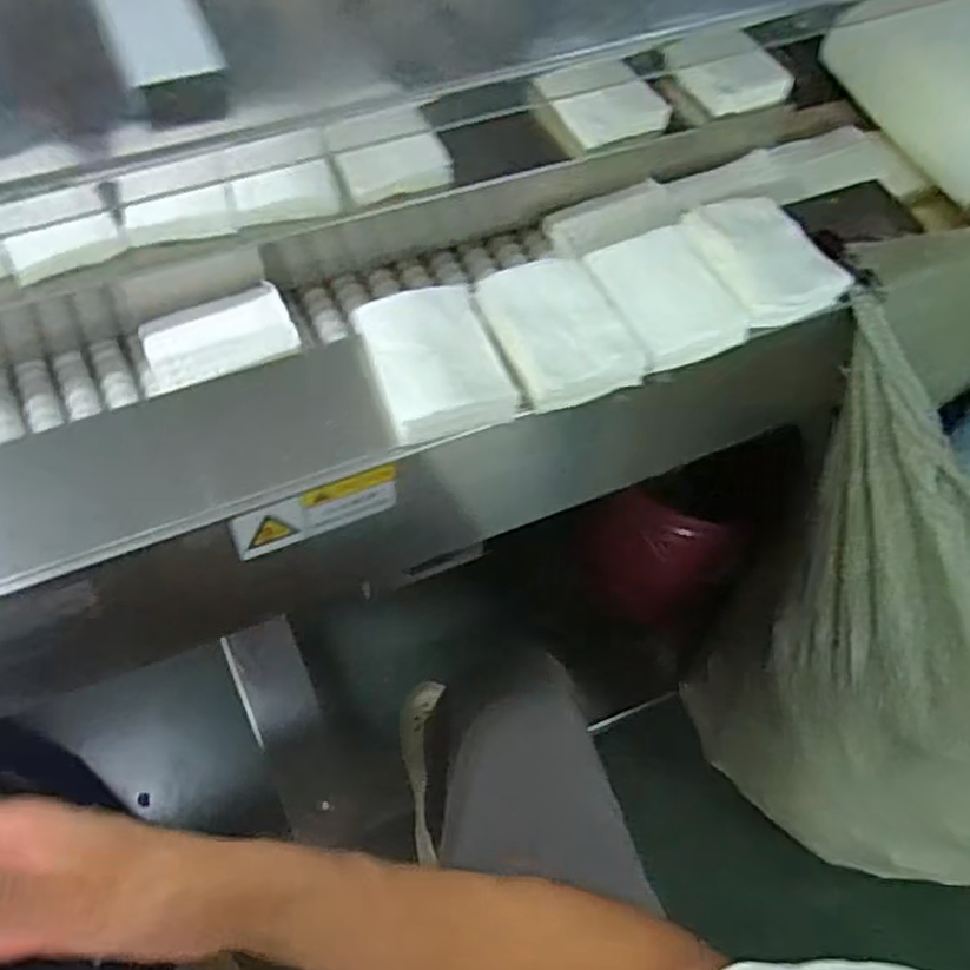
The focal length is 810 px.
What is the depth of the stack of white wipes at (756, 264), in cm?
54.9
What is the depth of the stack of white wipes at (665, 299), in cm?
53.2
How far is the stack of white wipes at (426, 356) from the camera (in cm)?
49.5
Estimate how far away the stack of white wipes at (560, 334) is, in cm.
51.7
